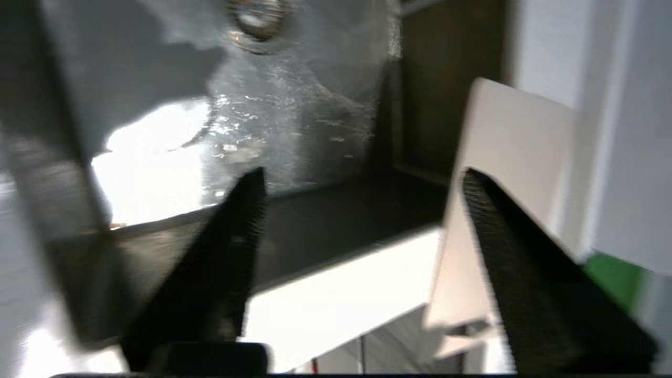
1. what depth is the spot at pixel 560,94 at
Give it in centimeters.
About 52.3 centimeters
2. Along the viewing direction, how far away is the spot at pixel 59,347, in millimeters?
About 236 millimeters
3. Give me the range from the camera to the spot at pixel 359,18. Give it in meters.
About 0.543 meters
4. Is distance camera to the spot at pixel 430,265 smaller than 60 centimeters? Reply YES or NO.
YES
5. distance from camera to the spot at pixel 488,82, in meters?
About 0.420 meters
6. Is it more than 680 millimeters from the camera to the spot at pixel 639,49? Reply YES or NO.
NO
